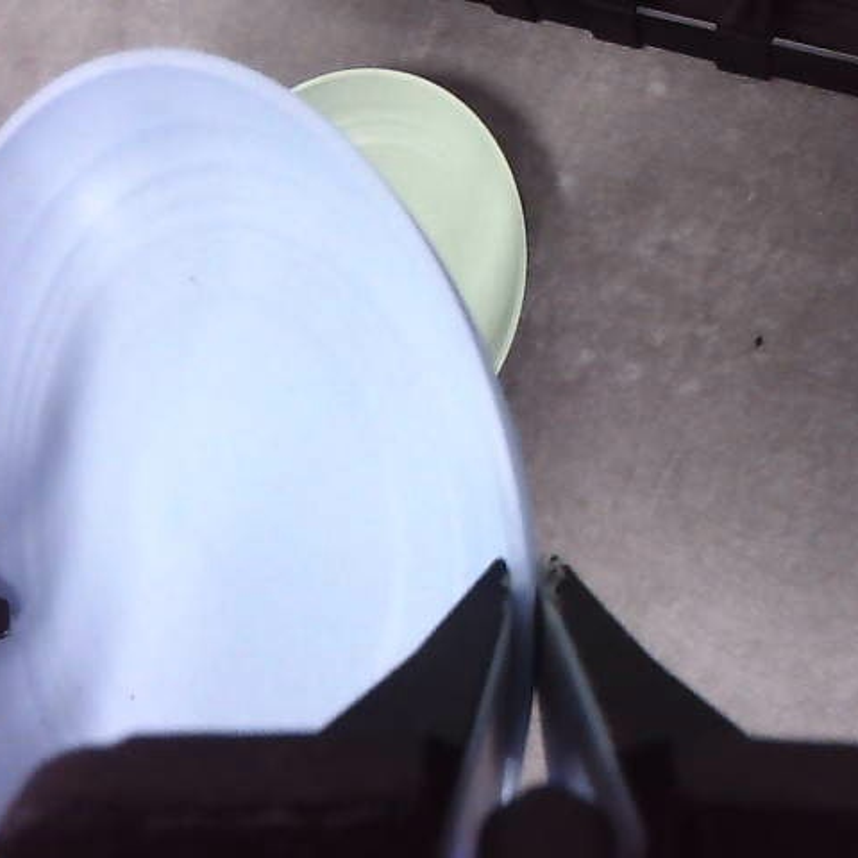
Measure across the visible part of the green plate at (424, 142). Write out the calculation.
Physical span ~ 13.6 cm
Edge pixels: (361, 69), (522, 292)
Span in pixels = sqrt((522 - 361)**2 + (292 - 69)**2) = 275 px
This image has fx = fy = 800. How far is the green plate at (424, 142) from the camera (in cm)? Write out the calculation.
Distance from the camera = focal length * physical span / span in pixels = 800 * 13.6 / 275 = 39.6 cm
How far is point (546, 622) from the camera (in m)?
0.109
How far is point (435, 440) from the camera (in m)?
0.152
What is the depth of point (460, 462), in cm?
14.9
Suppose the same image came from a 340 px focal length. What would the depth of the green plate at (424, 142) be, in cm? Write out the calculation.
Distance from the camera = focal length * physical span / span in pixels = 340 * 13.6 / 275 = 16.8 cm
